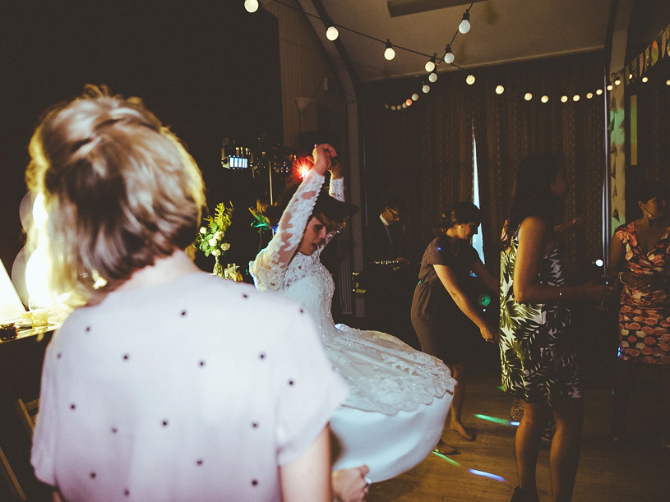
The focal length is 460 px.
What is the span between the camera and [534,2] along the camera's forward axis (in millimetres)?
6688

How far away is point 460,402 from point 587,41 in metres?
6.43

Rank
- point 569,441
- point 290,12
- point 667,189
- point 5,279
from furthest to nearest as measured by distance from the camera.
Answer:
point 290,12 > point 667,189 > point 5,279 > point 569,441

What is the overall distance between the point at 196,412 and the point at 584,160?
8.19 metres

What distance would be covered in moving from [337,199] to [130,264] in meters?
1.77

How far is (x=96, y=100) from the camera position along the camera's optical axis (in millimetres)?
736

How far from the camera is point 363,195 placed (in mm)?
8538

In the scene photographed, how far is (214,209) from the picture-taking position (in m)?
4.60

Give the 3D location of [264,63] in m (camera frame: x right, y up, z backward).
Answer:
(-0.88, 2.33, -5.74)

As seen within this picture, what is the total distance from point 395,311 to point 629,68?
4309 millimetres

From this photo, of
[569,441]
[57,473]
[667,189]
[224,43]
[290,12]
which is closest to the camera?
[57,473]

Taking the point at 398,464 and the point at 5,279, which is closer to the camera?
the point at 398,464

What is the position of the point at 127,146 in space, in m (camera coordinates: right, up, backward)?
(-0.32, 0.16, -0.69)

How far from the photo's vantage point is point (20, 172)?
2749 mm

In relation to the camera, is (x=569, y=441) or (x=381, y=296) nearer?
(x=569, y=441)

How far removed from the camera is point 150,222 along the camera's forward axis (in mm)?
707

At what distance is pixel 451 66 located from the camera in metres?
7.95

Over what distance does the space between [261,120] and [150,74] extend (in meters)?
1.89

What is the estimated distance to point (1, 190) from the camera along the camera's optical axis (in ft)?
8.77

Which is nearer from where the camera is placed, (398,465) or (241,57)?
(398,465)

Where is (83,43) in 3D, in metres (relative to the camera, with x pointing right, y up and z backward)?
(-1.77, 1.46, -3.18)

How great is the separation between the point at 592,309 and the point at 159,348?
16.4 ft

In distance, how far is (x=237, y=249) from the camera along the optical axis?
5.05m
